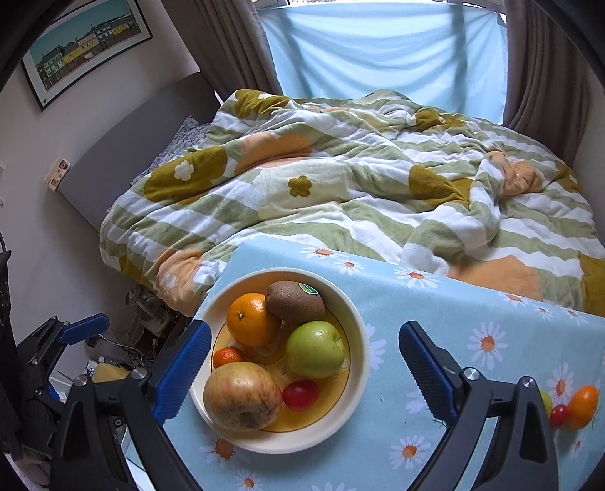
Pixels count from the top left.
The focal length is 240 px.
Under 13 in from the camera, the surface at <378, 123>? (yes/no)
No
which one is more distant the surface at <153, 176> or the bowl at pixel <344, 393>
The surface at <153, 176>
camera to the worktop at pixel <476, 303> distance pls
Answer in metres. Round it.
Roughly 0.21 m
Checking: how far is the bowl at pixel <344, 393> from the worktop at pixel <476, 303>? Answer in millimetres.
Roughly 180 mm
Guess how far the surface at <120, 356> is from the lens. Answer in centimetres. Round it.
Roughly 95 cm
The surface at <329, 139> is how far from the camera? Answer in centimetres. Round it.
Roughly 74 cm
